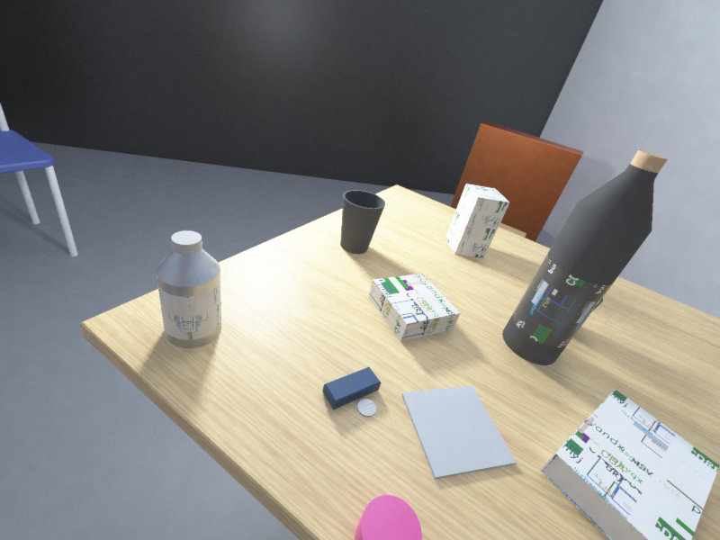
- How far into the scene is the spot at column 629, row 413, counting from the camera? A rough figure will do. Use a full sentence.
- The depth of the spot at column 629, row 413 is 45 cm.
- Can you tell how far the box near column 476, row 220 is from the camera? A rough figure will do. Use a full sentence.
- Seen from the camera, the box near column 476, row 220 lies at a depth of 74 cm.
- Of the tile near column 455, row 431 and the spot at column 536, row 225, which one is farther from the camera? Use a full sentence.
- Comparing how far the spot at column 536, row 225 and the tile near column 455, row 431 are from the camera, the farther is the spot at column 536, row 225.
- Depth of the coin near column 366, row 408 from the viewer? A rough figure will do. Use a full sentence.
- The camera is separated from the coin near column 366, row 408 by 42 cm.
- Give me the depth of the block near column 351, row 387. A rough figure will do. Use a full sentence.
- The distance between the lens and the block near column 351, row 387 is 42 cm.
